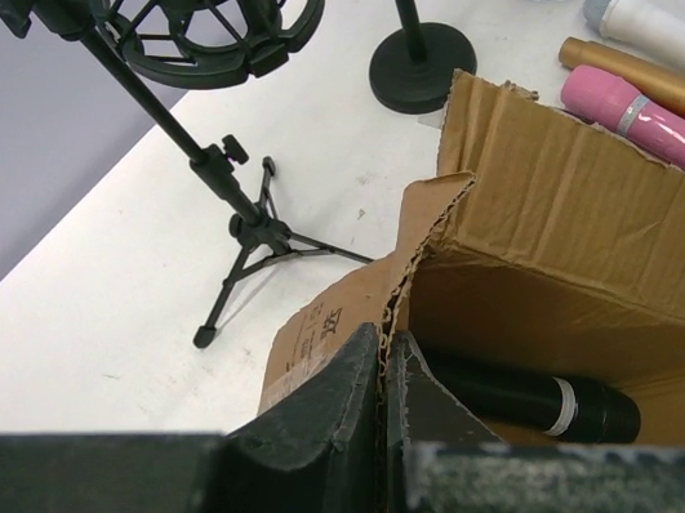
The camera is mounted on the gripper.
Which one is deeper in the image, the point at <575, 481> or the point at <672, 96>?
The point at <672, 96>.
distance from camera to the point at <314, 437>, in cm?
7.6cm.
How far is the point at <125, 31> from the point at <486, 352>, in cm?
23.5cm.
